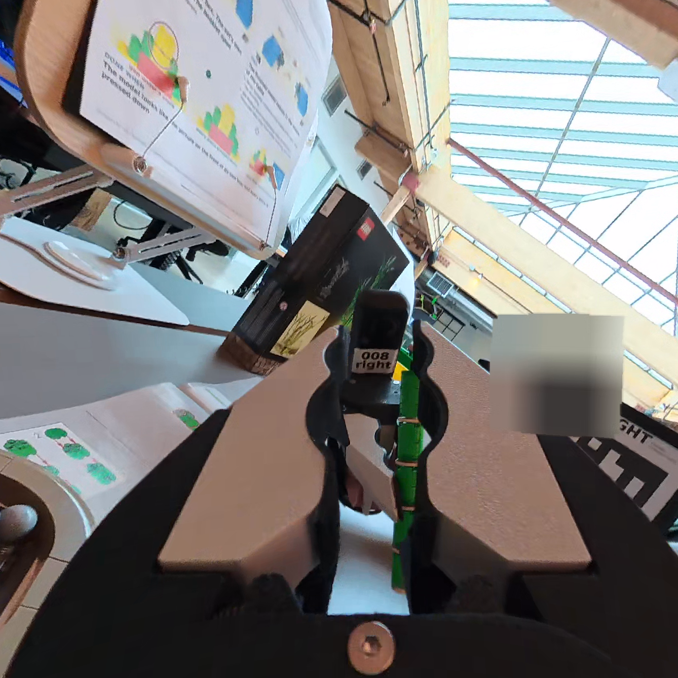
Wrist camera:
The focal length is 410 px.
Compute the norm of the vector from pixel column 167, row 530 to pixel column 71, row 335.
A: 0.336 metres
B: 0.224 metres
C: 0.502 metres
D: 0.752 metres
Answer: A
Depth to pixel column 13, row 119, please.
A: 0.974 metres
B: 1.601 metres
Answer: B
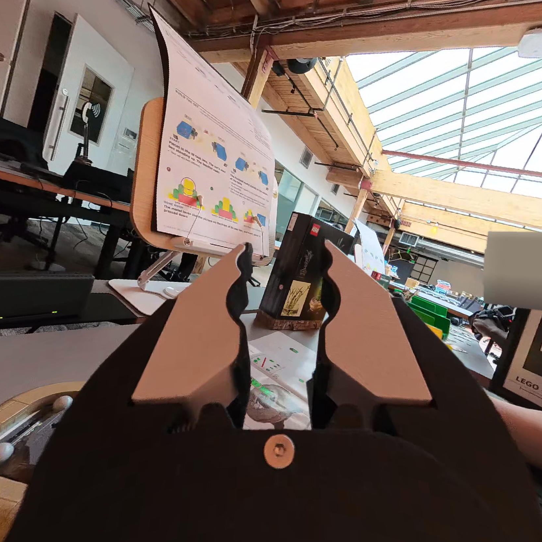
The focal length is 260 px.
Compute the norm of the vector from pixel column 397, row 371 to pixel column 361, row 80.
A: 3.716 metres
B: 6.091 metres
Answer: B
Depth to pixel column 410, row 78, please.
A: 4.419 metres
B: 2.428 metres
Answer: A
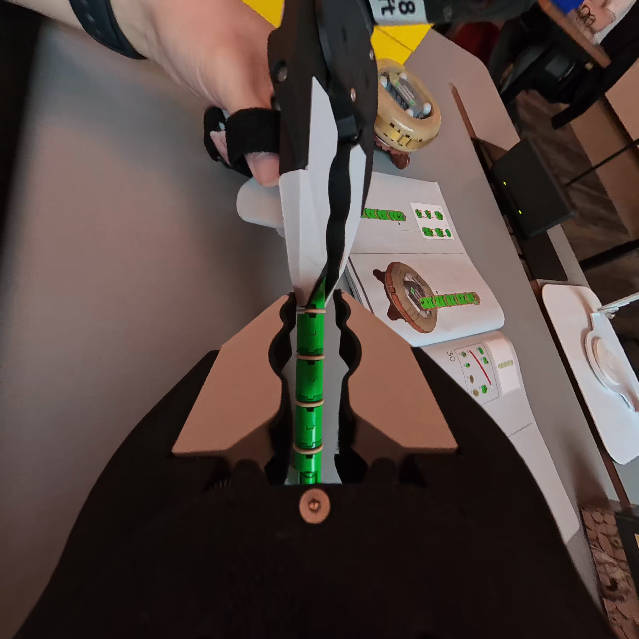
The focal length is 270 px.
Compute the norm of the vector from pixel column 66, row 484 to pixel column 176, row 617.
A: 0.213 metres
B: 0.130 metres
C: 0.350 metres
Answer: B
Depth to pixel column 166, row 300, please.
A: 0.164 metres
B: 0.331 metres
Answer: A
